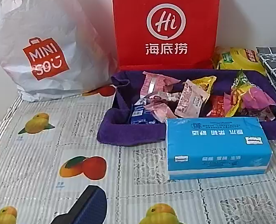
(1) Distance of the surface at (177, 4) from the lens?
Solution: approx. 50.2 centimeters
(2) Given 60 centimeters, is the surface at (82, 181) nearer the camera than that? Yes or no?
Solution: yes
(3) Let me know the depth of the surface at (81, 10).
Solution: approx. 53.3 centimeters
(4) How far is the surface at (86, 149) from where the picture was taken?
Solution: approx. 45.2 centimeters
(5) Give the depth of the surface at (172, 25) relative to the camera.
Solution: approx. 53.3 centimeters
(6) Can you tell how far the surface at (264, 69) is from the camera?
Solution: approx. 58.2 centimeters
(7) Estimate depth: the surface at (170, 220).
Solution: approx. 32.1 centimeters
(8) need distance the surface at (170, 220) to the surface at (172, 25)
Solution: approx. 39.9 centimeters
